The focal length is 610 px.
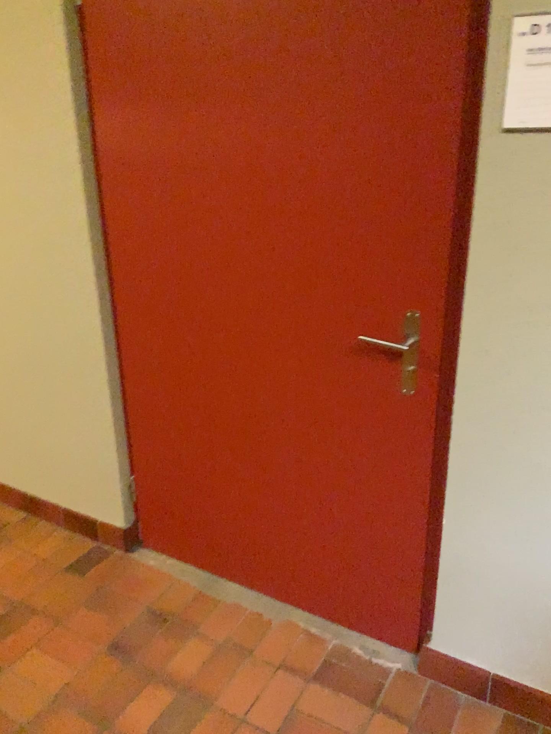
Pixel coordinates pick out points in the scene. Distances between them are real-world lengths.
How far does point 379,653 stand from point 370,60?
64.9 inches

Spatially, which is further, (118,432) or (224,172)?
(118,432)

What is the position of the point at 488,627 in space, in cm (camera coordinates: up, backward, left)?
(-73, -166, -58)

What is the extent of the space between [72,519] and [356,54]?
2014 mm

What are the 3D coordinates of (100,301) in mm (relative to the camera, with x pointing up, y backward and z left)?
(198, -2088, 596)

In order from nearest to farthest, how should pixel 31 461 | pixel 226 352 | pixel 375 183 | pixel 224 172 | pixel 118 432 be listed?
pixel 375 183, pixel 224 172, pixel 226 352, pixel 118 432, pixel 31 461

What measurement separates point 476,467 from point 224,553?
40.5 inches

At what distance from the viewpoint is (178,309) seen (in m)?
1.93

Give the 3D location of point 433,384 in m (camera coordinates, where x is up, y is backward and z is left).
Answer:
(-0.07, -1.57, -0.41)

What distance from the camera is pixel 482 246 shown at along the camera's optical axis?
54.8 inches

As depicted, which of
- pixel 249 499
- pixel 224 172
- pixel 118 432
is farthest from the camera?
pixel 118 432

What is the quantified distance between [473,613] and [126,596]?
3.76 feet

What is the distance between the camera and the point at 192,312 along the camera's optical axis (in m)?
1.90

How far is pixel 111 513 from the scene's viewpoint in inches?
94.0

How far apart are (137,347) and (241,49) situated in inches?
39.0

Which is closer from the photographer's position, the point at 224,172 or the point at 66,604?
the point at 224,172

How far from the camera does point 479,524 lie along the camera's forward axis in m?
1.58

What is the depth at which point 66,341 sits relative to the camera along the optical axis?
223 centimetres

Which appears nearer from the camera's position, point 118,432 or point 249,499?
point 249,499

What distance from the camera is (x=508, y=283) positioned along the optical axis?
1357 mm

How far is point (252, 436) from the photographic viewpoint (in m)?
1.94

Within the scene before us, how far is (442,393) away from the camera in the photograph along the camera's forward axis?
5.19 feet

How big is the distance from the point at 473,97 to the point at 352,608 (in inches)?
59.0
